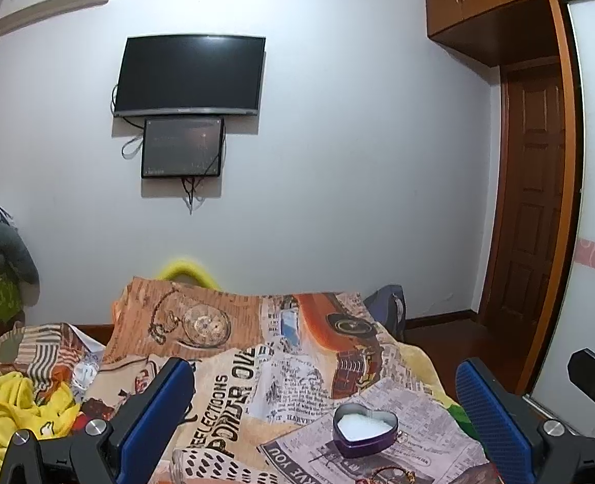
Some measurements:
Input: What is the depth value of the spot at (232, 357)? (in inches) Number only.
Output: 22.3
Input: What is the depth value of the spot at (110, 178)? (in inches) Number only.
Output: 53.5
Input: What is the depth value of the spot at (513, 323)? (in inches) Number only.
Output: 68.5
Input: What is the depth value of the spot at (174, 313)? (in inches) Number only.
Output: 29.6
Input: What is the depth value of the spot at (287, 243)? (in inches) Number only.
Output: 65.7
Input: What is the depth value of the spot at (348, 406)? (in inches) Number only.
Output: 17.7
